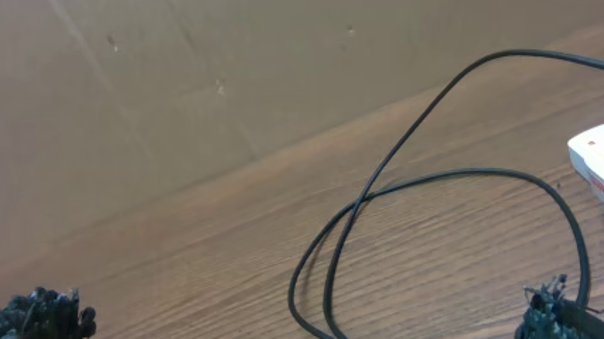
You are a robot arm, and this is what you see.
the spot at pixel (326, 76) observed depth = 61.1 cm
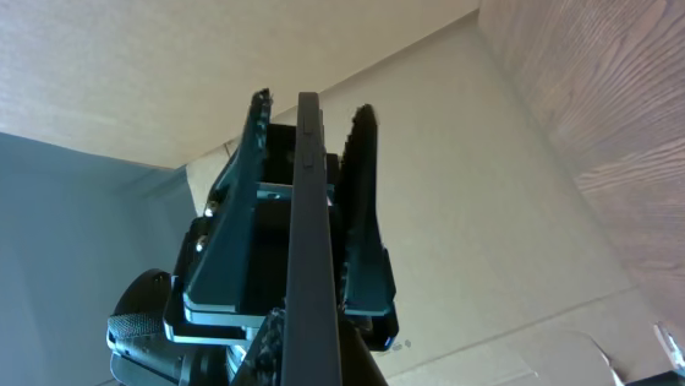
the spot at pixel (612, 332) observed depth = 76.0 cm
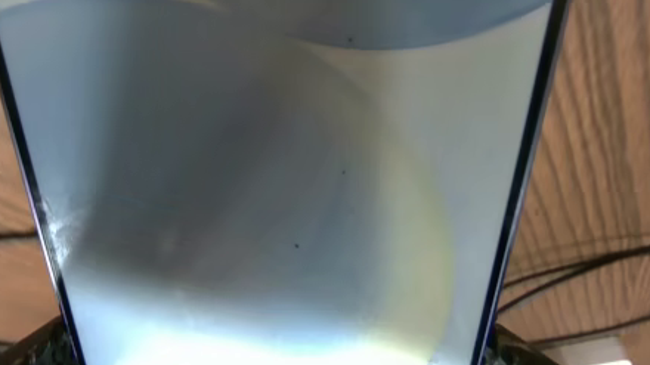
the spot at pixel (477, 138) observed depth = 6.7 cm
